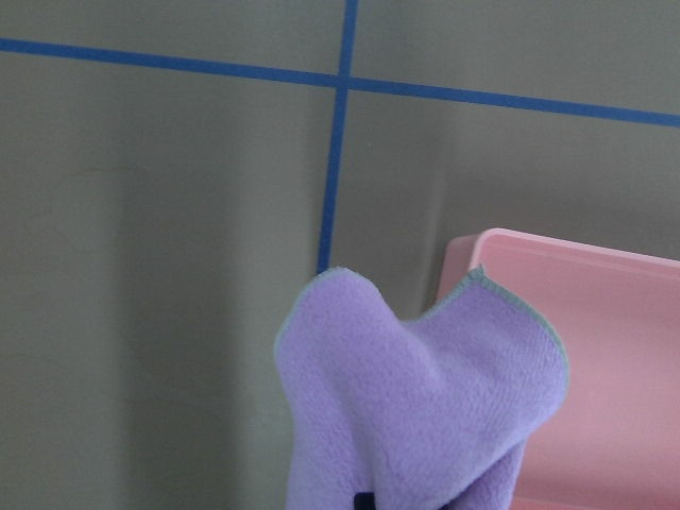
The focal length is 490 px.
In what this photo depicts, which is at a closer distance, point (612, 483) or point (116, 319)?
point (116, 319)

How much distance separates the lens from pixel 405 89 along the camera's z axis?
0.410 metres

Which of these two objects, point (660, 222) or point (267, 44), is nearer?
point (267, 44)

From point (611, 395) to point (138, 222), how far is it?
0.438 m

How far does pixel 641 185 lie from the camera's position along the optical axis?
16.82 inches

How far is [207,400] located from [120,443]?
83 mm

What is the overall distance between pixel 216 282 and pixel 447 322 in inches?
9.66

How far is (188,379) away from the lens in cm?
41.9

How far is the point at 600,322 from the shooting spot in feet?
1.419

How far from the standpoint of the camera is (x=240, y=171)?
408mm

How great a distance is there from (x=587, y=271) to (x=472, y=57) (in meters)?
0.208

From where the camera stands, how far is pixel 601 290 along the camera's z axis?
429 mm

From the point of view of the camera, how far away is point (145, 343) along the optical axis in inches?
16.34

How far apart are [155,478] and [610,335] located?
417 millimetres

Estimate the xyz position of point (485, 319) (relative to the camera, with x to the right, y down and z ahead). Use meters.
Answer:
(0.064, 0.029, 0.220)

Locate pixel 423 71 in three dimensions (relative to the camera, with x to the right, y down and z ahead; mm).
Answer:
(68, -152, 410)

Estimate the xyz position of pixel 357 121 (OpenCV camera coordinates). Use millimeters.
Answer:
(14, -110, 410)

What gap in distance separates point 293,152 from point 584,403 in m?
0.338

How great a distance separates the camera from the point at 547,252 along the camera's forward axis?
1.382 feet

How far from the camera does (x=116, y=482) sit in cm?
42.3

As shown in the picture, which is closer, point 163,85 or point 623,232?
point 163,85
